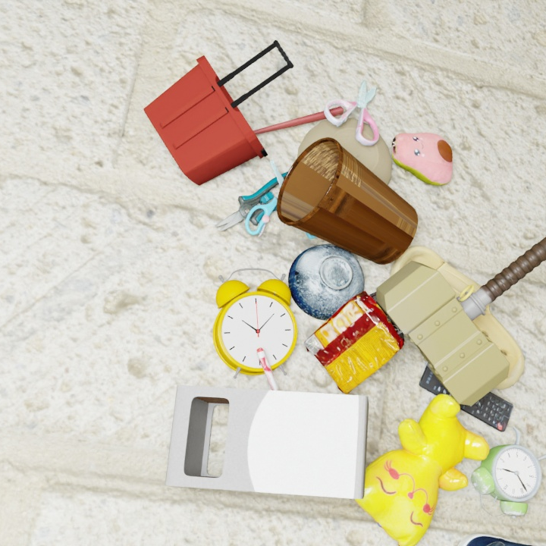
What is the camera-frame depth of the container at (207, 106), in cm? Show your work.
Opposite edges: (165, 146), (293, 65)
Actual size across the view ~ 21.1 cm
Size in the image = sqrt((293 - 165)**2 + (146 - 65)**2) = 151 px
Focal length ~ 700 px
Distance from the camera = focal length * actual size / size in the image = 700 * 21.1 / 151 = 97.8 cm
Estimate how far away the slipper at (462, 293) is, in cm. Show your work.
Opposite edges: (406, 250), (523, 373)
Actual size across the view ~ 25.3 cm
Size in the image = sqrt((523 - 406)**2 + (373 - 250)**2) = 170 px
Distance from the camera = focal length * actual size / size in the image = 700 * 25.3 / 170 = 104.2 cm
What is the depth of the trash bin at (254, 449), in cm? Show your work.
Opposite edges: (170, 435), (365, 447)
Actual size across the view ~ 24.0 cm
Size in the image = sqrt((365 - 170)**2 + (447 - 435)**2) = 195 px
Distance from the camera = focal length * actual size / size in the image = 700 * 24.0 / 195 = 86.2 cm
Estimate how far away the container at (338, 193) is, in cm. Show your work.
Opposite edges: (288, 171), (416, 228)
Actual size across the view ~ 19.8 cm
Size in the image = sqrt((416 - 288)**2 + (228 - 171)**2) = 140 px
Distance from the camera = focal length * actual size / size in the image = 700 * 19.8 / 140 = 99.0 cm
